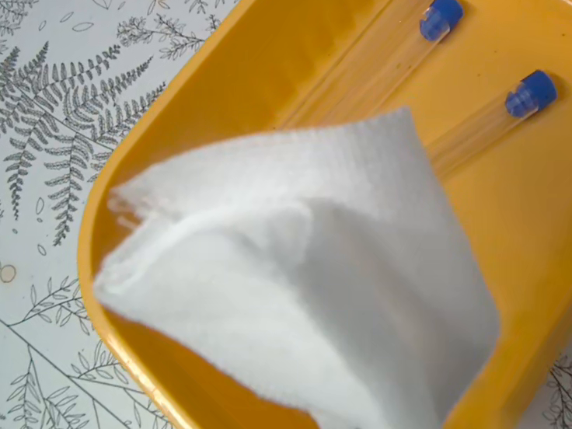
<question>What distance is pixel (72, 281) from the camera at in centimeters? No need to be exact. Tell me briefly.</question>
<answer>In this image, the depth of pixel (72, 281) is roughly 28 cm.</answer>
<question>Say the depth of pixel (186, 79). Measure in centimeters. No need to be exact. Tell me briefly.</question>
<answer>Pixel (186, 79) is at a depth of 21 cm.</answer>
<question>Distance between pixel (132, 92) and pixel (26, 21) please
Measure in centimeters. No need to be exact. Tell me briefly.</question>
<answer>The actual distance between pixel (132, 92) and pixel (26, 21) is close to 9 cm.</answer>
<question>Camera-to-pixel (92, 218) range in centimeters? No need to be exact. Tell me briefly.</question>
<answer>The depth of pixel (92, 218) is 20 cm.</answer>
<question>Depth to pixel (192, 47), please. Measure in centimeters. No need to be exact. Tell me briefly.</question>
<answer>Pixel (192, 47) sits 29 cm from the camera.</answer>
